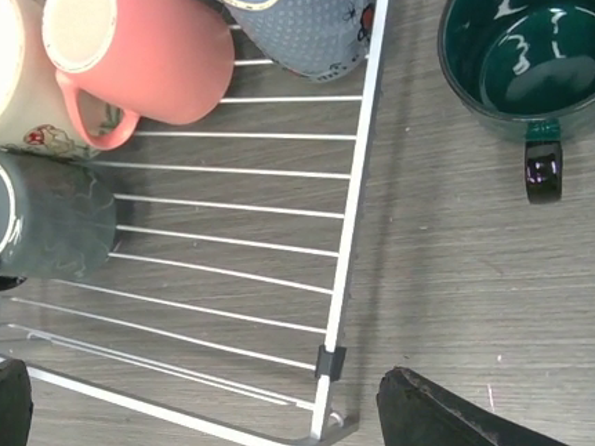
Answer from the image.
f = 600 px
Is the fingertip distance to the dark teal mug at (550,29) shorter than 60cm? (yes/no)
yes
